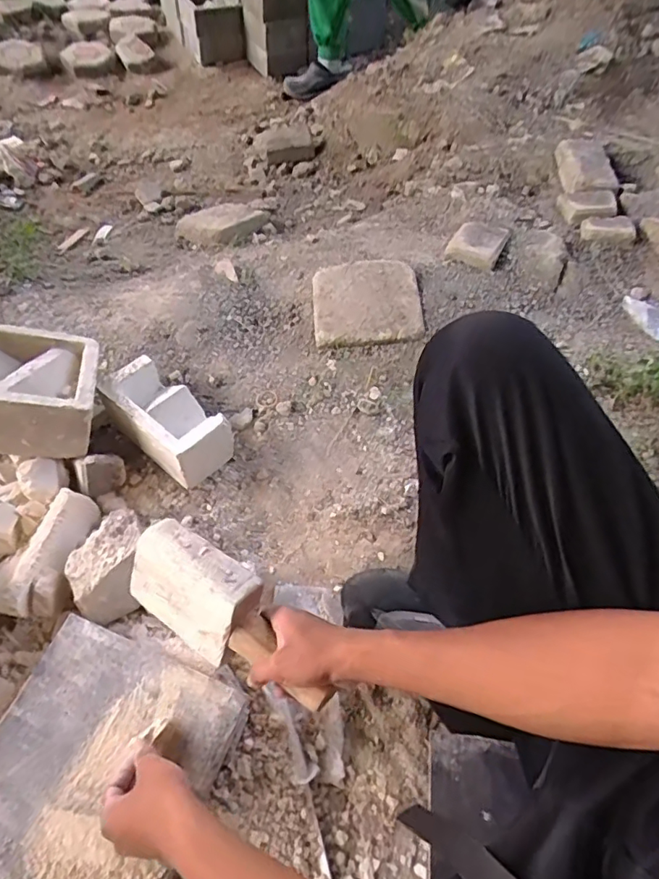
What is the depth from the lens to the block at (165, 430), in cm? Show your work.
Edge pixels: (117, 370), (221, 468)
Real size across the view ~ 23.0 cm
Size in the image = sqrt((221 - 117)**2 + (468 - 370)**2) = 143 px
Focal length ~ 520 px
Distance = focal length * real size / size in the image = 520 * 23.0 / 143 = 83.6 cm
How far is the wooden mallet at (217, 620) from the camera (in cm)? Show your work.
Edge pixels: (135, 549), (333, 693)
Real size across the view ~ 25.5 cm
Size in the image = sqrt((333 - 135)**2 + (693 - 549)**2) = 245 px
Distance = focal length * real size / size in the image = 520 * 25.5 / 245 = 54.1 cm
